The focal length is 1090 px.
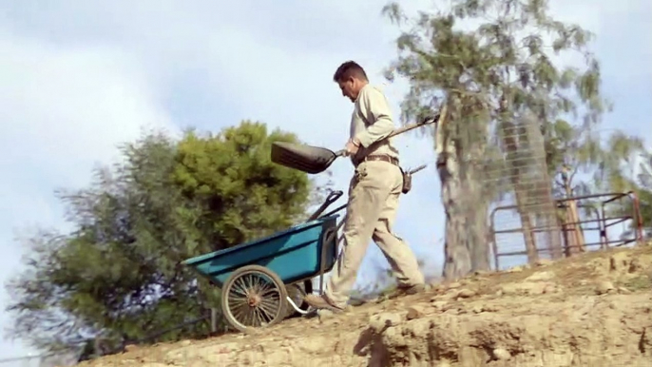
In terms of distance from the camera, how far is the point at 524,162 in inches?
542

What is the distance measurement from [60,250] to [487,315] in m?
17.6

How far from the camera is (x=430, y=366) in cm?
612

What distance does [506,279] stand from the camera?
25.5ft

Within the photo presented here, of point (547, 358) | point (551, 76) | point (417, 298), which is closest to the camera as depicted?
point (547, 358)

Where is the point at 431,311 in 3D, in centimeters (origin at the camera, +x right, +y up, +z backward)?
(65, -79, -667)

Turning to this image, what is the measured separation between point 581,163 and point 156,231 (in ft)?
28.6

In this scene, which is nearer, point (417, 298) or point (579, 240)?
point (417, 298)

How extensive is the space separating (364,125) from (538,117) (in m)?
13.2

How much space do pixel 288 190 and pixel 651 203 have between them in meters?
9.79

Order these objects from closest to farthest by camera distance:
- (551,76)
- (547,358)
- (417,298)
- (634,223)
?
(547,358) → (417,298) → (634,223) → (551,76)

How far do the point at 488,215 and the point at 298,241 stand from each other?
15.5 ft

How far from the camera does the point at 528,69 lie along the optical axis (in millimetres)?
21125

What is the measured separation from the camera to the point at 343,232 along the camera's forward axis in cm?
814

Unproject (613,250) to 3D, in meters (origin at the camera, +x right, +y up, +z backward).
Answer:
(2.15, -0.50, -8.12)

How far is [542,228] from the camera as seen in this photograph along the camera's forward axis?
1208 cm

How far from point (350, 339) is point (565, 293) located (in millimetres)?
1432

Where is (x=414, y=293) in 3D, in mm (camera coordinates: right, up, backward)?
(658, -813, -8047)

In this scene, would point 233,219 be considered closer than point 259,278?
No

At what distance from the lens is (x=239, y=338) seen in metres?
7.95

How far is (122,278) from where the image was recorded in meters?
21.8

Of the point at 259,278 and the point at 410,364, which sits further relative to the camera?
the point at 259,278

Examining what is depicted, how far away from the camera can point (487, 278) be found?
8102 mm
